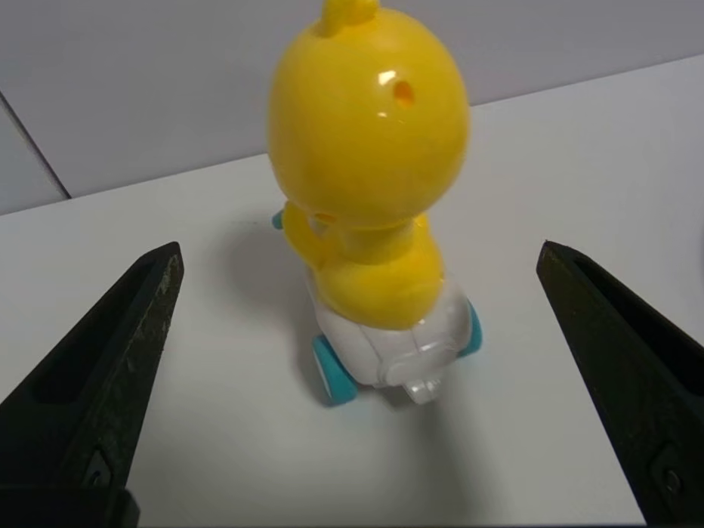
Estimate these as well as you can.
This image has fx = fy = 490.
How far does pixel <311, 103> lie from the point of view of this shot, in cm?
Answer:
10.7 centimeters.
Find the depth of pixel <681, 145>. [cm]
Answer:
26.5 centimeters.
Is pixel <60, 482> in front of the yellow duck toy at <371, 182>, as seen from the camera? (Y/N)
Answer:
Y.
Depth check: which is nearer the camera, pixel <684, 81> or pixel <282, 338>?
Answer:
Pixel <282, 338>.
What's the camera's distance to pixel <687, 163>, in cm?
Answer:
25.5 centimeters.
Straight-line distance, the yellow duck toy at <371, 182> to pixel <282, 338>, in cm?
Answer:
10.9 centimeters.
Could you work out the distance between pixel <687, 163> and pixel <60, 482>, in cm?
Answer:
29.4 centimeters.
